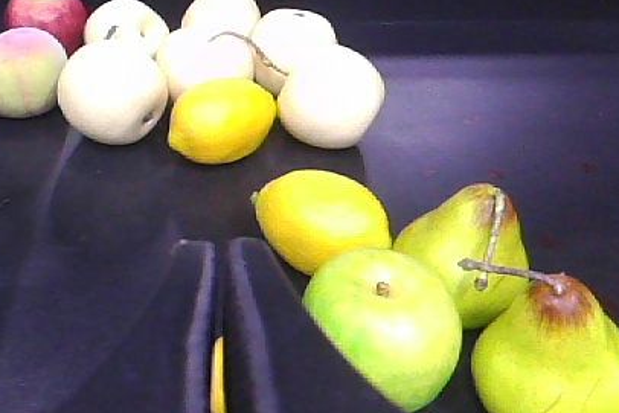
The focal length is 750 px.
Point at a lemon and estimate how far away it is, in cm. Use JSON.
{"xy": [316, 215], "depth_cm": 45.2}
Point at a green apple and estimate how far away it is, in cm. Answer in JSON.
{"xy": [377, 300], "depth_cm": 37.2}
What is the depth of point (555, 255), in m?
0.504
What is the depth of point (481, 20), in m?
0.832
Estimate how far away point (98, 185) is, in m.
0.566
